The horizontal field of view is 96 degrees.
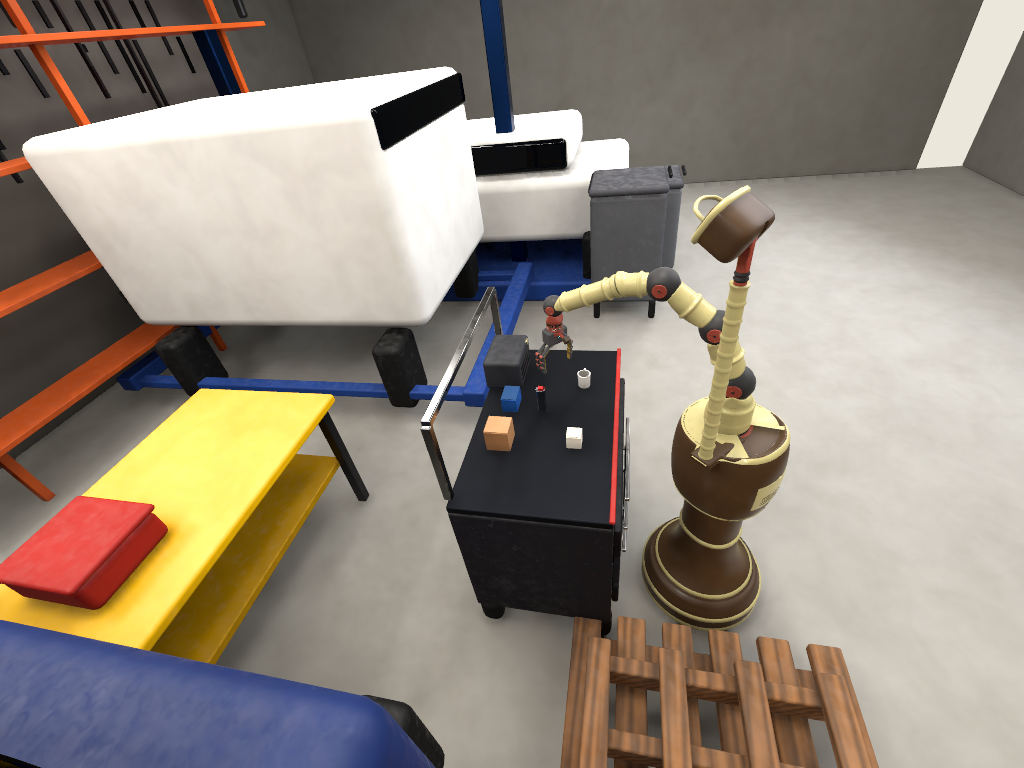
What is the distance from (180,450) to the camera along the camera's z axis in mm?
2299

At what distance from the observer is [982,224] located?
494.3cm

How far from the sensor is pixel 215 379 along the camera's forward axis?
3.79m

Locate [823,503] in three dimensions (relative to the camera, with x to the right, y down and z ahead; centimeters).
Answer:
(175.4, 67.3, 257.8)

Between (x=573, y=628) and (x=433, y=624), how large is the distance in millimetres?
736

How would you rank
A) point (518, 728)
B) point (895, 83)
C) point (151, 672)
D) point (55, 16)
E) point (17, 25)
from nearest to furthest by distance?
point (151, 672) < point (518, 728) < point (17, 25) < point (55, 16) < point (895, 83)

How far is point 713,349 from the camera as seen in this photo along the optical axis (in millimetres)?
1496

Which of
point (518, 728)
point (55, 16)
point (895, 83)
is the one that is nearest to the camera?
point (518, 728)

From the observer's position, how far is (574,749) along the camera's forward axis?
1695 mm

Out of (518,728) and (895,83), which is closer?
(518,728)

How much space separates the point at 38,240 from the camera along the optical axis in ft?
12.53

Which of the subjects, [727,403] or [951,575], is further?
[951,575]

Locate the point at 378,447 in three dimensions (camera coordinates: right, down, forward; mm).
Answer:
(-979, 466, 3359)

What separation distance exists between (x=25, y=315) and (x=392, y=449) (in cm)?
331.3

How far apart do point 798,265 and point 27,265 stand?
699.6 centimetres

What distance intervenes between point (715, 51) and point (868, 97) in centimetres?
211.1

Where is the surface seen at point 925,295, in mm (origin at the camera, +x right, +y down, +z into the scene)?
(3645, -780, 4038)

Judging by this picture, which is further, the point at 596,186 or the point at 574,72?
the point at 574,72

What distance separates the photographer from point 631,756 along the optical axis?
159.2cm

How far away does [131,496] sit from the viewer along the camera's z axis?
2088 mm

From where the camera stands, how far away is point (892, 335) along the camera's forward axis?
3.66 meters

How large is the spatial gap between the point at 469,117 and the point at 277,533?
6.90m

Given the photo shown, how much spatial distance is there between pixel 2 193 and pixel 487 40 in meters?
4.05
